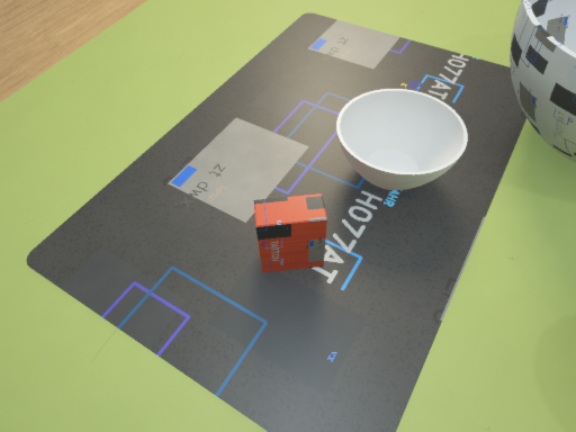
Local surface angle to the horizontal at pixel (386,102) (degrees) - 71 deg
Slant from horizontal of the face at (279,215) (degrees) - 0 deg
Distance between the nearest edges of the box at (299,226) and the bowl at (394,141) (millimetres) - 53 mm
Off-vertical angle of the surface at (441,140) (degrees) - 29 deg
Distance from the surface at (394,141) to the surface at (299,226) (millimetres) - 170 mm
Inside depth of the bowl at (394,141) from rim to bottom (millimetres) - 48 mm
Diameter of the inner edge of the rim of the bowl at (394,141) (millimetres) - 102 mm
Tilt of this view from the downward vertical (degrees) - 37 deg
